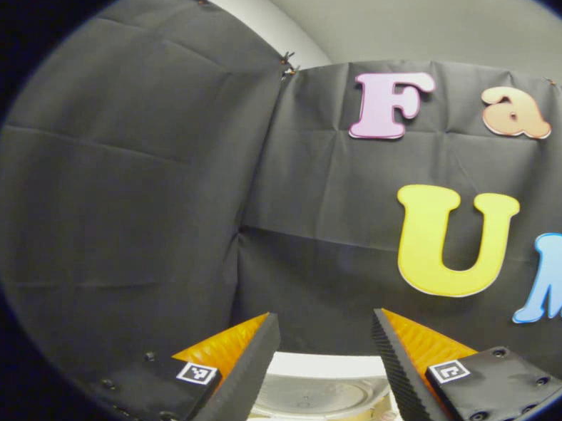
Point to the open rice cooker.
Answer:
[314,397]

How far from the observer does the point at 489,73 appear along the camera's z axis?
426 mm

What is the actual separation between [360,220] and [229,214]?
17.46 inches

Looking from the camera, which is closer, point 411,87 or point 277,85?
point 411,87

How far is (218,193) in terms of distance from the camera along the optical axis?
75.3cm

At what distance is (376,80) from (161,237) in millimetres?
981

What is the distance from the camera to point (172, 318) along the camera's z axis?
23.27 inches

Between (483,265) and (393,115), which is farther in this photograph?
(393,115)

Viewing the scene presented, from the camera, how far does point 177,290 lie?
2.037ft

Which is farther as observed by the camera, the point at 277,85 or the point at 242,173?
the point at 277,85

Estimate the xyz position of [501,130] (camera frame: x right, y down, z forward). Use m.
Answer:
(0.654, -0.294, 0.406)

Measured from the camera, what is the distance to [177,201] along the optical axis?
635 mm

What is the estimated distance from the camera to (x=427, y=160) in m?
0.556

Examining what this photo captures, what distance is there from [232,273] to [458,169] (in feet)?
2.774

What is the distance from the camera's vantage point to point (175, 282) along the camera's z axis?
0.622m

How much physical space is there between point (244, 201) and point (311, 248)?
1.061 ft

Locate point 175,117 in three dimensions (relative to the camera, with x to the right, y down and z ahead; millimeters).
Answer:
(-339, -316, 592)

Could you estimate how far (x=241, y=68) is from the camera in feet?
2.458
